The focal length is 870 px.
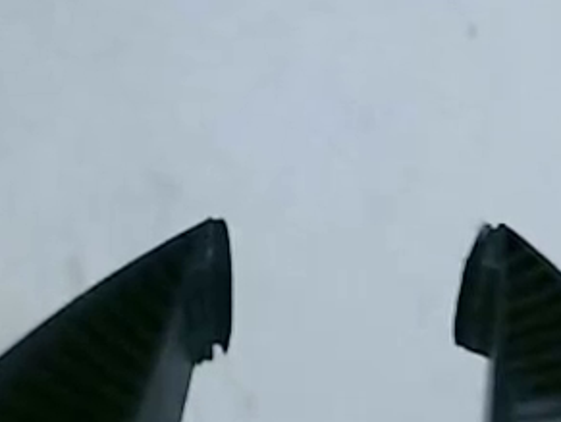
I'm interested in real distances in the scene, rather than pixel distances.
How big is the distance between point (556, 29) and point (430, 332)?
0.453 ft

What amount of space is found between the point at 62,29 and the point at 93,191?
71 mm

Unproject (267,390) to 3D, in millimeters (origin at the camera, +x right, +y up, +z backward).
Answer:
(-4, -55, -272)

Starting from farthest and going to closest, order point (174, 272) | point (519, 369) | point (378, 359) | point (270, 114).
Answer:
1. point (270, 114)
2. point (378, 359)
3. point (174, 272)
4. point (519, 369)

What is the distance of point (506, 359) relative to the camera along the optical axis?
10.5 cm

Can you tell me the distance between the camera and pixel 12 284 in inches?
11.16

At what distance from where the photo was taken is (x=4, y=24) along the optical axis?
328 mm

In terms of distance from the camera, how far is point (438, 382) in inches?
10.85

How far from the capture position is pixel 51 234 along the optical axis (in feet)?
0.956

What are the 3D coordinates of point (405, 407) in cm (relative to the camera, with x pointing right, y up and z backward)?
(3.8, -6.0, -27.2)

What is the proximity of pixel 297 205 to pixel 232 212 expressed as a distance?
2.3 cm

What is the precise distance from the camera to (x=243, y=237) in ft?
0.966

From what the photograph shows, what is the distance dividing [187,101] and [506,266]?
0.208 m

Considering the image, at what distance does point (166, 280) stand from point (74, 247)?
0.175 meters

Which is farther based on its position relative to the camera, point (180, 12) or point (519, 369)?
point (180, 12)

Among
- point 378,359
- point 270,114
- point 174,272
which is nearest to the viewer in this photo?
point 174,272

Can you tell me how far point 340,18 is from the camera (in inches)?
13.23

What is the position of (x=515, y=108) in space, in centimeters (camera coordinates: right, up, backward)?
(8.8, 3.8, -32.1)

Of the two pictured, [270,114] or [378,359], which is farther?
[270,114]

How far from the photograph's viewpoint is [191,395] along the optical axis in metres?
0.270

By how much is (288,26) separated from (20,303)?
0.467 ft

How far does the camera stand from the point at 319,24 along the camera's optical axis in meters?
0.335

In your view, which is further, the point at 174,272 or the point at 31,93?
the point at 31,93
